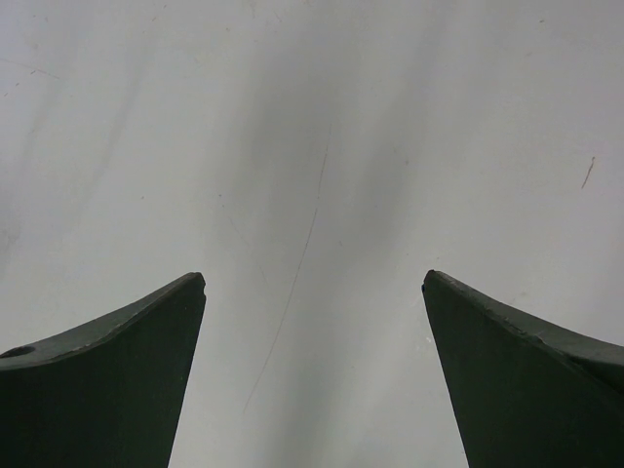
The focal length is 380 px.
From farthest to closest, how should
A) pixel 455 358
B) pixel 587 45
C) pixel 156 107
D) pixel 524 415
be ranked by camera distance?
pixel 156 107, pixel 587 45, pixel 455 358, pixel 524 415

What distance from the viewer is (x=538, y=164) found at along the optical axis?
293 mm

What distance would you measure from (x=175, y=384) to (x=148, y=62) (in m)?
0.319

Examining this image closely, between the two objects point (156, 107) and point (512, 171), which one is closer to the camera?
point (512, 171)

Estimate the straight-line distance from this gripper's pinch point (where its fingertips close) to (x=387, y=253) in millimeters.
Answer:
173

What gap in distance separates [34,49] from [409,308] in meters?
0.418

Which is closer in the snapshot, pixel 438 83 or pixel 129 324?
pixel 129 324

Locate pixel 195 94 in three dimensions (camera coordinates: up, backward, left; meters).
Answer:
(0.126, -0.334, 0.107)

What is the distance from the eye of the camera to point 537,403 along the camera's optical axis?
0.243 ft

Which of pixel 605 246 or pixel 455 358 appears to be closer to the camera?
pixel 455 358

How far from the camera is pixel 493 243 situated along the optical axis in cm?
29.9

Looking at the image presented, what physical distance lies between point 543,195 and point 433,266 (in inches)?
3.95

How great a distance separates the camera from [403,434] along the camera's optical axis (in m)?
0.314

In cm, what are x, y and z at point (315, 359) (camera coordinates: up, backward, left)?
(-10.4, -32.3, 0.1)

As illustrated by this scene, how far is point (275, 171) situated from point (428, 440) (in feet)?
0.844

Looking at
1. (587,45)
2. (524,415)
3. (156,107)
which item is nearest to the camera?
(524,415)

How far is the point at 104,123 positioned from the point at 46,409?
348mm

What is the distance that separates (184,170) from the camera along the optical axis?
33.7cm

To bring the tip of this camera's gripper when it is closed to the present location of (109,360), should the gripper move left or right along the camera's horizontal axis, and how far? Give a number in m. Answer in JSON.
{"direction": "left", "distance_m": 0.044}

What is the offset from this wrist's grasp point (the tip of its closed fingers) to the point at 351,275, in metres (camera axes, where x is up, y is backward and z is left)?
(-0.015, -0.167, -0.030)

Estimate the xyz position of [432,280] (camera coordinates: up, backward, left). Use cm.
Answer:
(-1.6, -14.3, -4.4)

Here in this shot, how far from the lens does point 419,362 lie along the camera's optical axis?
1.017 ft

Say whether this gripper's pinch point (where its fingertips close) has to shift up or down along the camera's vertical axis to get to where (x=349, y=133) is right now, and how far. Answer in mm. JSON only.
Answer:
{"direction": "up", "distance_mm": 102}

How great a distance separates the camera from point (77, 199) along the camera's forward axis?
0.354 m

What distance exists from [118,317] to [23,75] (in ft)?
1.271

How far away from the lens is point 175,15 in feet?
1.101

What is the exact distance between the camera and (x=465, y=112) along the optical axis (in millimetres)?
300
